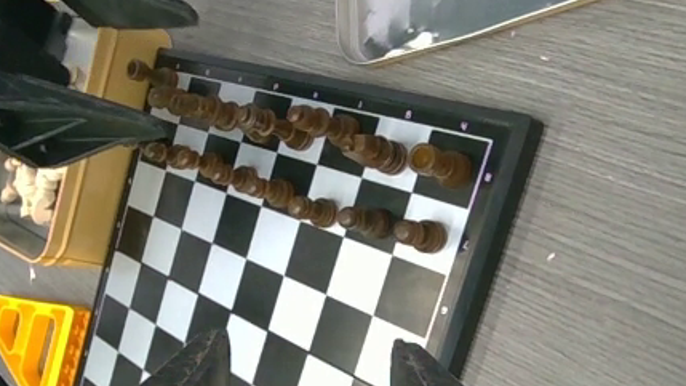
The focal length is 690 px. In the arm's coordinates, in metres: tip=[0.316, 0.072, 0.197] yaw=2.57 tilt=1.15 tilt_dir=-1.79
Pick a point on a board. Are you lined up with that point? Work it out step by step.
Board: pixel (312, 292)
Spot straight below the gripper: (579, 365)
Offset right in the image ≈ -0.134 m
Offset up in the image ≈ 0.040 m
Image right, in the arm's axes = (cos(yaw), sin(yaw)) = (cos(2.57), sin(2.57)) = (-0.841, 0.541)
Image up, in the arm's axes = (-sin(yaw), cos(yaw)) = (-0.541, -0.841)
Move = offset right × image right + offset up × image up = -0.134 × (-0.841, 0.541) + 0.040 × (-0.541, -0.841) = (0.091, -0.106) m
Goal = tip + move = (0.316, 0.072) + (0.091, -0.106) = (0.407, -0.034) m
Length of the move = √(0.091² + (-0.106)²) = 0.140 m
Lined up (within 0.02 m)? 0.140 ≥ 0.02, so no
